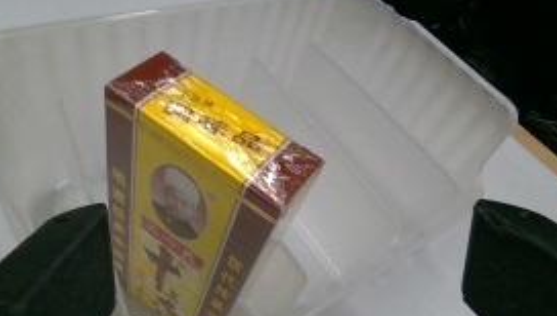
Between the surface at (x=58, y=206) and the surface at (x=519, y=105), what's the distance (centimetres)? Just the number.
188.8

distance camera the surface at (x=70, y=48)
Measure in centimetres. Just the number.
19.0

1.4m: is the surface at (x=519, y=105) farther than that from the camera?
Yes.

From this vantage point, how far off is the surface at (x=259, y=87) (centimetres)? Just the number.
27.2

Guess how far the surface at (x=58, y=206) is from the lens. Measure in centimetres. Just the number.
22.7

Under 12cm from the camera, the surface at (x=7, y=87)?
No.

